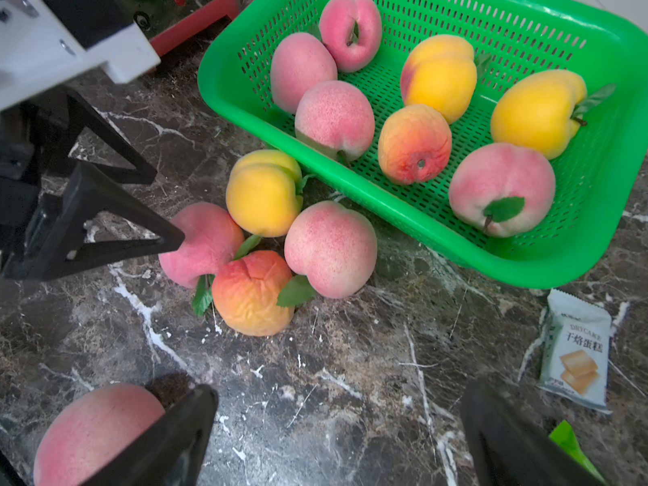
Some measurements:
How much left-right adjustment before the fingers are lined up with the pink peach at (303, 61)? Answer in a sentence.
The sideways correction needed to align the end effector with the pink peach at (303, 61) is 4.2 cm to the left.
depth of the green snack packet at (565, 432)
Answer in a sentence.
From the look of it, the green snack packet at (565, 432) is 21.9 cm from the camera.
what sideways move puts the gripper in line with the pale packet at (578, 325)? Answer in a sentence.
Measured sideways from the fingers, the position of the pale packet at (578, 325) is 20.8 cm to the right.
Could you tell me how far to the left or right the bright green perforated plastic basket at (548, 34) is from the fingers? Answer in a sentence.
The off-center distance of the bright green perforated plastic basket from the gripper centerline is 20.3 cm to the right.
